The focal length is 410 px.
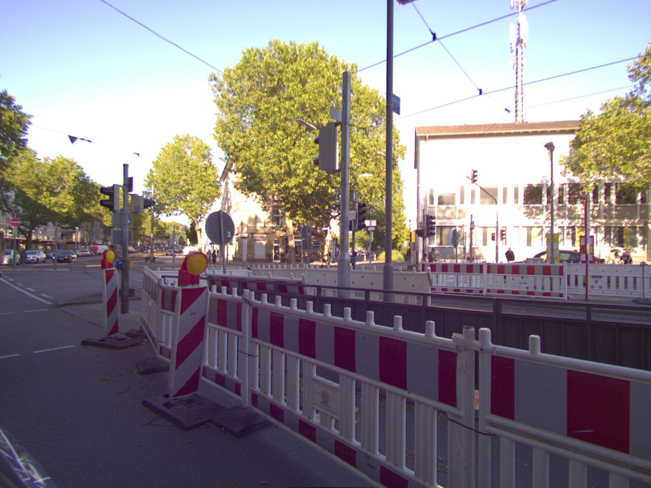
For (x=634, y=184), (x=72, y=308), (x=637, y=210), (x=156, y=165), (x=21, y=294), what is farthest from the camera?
(x=156, y=165)

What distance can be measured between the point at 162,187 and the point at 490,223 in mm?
49463

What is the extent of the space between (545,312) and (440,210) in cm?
2822

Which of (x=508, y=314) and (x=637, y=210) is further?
(x=637, y=210)

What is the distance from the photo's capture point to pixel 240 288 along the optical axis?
235 inches

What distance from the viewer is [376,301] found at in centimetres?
621

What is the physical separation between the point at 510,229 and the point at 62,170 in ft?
219

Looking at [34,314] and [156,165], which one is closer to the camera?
[34,314]

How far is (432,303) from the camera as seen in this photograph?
5817mm

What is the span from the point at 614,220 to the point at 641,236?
109 inches

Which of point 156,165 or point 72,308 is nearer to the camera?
point 72,308

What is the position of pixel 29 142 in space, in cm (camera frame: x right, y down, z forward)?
(-2773, -919, 3832)

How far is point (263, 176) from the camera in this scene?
3466 centimetres

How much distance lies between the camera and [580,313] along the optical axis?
384 inches

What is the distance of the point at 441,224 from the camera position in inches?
1487

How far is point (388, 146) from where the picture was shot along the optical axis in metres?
4.61

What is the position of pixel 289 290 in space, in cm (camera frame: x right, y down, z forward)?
(-47, 60, 535)

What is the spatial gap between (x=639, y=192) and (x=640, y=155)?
23.6 feet

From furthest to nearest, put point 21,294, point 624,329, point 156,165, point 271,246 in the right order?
point 156,165
point 271,246
point 21,294
point 624,329

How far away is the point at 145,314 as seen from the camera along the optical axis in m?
9.37

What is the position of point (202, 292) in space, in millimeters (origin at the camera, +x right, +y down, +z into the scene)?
(-1934, 733, 6403)

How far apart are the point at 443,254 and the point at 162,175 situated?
4212 centimetres

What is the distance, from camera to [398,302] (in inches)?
239
